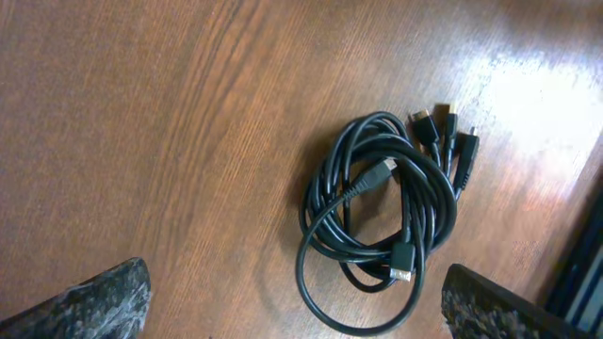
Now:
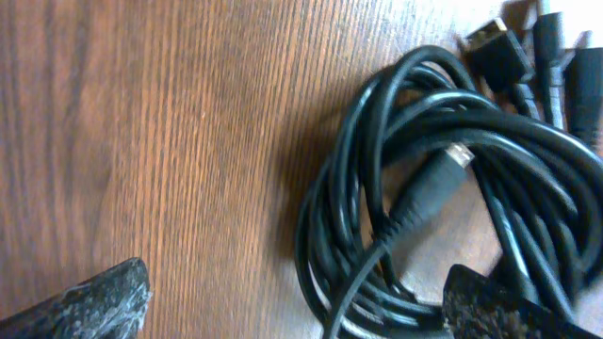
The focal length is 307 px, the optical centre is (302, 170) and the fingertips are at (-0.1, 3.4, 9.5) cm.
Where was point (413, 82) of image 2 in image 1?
[375, 126]
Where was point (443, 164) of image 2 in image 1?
[380, 164]
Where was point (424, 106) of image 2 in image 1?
[377, 137]
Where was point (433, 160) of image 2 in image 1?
[376, 162]
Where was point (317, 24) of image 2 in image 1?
[340, 91]
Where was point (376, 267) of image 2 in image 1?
[340, 212]
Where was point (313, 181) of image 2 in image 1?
[318, 163]
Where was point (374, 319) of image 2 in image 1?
[335, 234]
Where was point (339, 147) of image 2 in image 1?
[333, 147]
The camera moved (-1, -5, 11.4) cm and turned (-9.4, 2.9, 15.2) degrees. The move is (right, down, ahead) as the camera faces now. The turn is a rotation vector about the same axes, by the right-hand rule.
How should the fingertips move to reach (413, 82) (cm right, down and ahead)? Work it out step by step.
Same point in image 1: (375, 126)
Lens distortion: small
Without the rotation = (375, 126) rotated by (9.4, -2.9, -15.2) degrees = (340, 58)
Disparity in x = 340 − 413 = -73 px
Pixels from centre = 340 − 302 = 38 px
Depth = (focal length × move right − pixels from centre × move ahead) / disparity = (307 × (-1) − 38 × 11.4) / (-73) = (-307 − 433.2) / (-73) = -740.2 / (-73) = 10.1 cm
Right of the camera = (x − centre x) × depth / focal length = (413 − 302) × 10.1 / 307 = 3.7 cm
Down from the camera = (y − centre y) × depth / focal length = (82 − 170) × 10.1 / 307 = -2.9 cm
From the fingertips = (right, down, depth) − fingertips = (3.7, -2.9, 10.1) − (-0.1, 3.4, 9.5) = (3.8, -6.3, 0.6) cm
Is that point where the fingertips would close? no
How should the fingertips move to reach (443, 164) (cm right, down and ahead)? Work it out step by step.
Same point in image 1: (380, 164)
Lens distortion: small
Without the rotation = (380, 164) rotated by (9.4, -2.9, -15.2) degrees = (354, 95)
Disparity in x = 354 − 443 = -89 px
Pixels from centre = 354 − 302 = 52 px
Depth = (focal length × move right − pixels from centre × move ahead) / disparity = (307 × (-1) − 52 × 11.4) / (-89) = (-307 − 592.8) / (-89) = -899.8 / (-89) = 10.1 cm
Right of the camera = (x − centre x) × depth / focal length = (443 − 302) × 10.1 / 307 = 4.6 cm
Down from the camera = (y − centre y) × depth / focal length = (164 − 170) × 10.1 / 307 = -0.2 cm
From the fingertips = (right, down, depth) − fingertips = (4.6, -0.2, 10.1) − (-0.1, 3.4, 9.5) = (4.7, -3.6, 0.6) cm
Is that point where the fingertips would close? no
